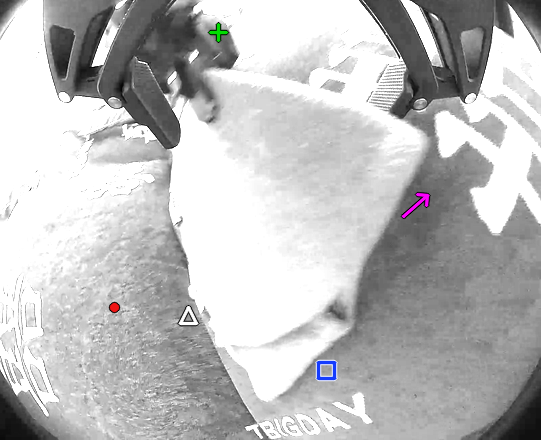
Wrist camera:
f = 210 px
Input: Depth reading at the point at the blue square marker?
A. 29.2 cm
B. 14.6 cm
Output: B
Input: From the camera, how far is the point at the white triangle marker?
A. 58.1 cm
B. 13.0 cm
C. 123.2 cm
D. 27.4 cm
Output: D
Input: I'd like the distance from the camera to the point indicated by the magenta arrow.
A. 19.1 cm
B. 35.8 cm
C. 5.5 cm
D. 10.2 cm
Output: D
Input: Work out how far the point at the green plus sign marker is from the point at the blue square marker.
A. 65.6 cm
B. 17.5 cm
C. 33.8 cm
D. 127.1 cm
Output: C
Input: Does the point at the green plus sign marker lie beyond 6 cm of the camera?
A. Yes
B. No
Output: A
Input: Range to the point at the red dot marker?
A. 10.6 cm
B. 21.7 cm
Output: B
